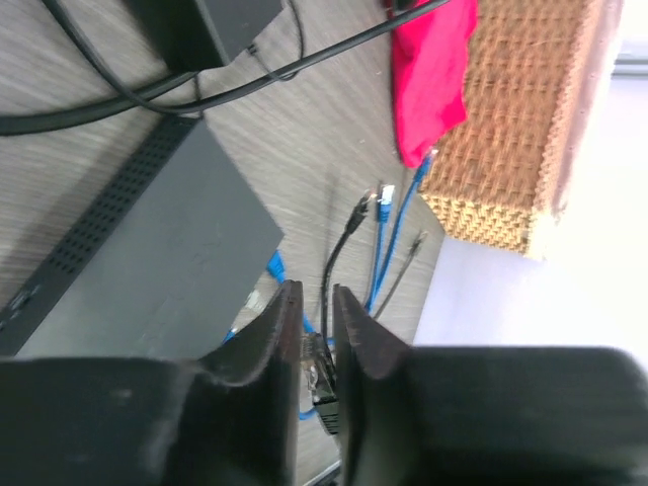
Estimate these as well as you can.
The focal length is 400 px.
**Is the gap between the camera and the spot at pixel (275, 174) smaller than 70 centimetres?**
yep

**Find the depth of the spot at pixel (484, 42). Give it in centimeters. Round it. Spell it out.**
fifty-four centimetres

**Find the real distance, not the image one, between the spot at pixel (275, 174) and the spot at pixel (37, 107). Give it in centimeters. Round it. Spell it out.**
fifteen centimetres

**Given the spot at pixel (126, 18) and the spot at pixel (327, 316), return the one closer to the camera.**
the spot at pixel (126, 18)

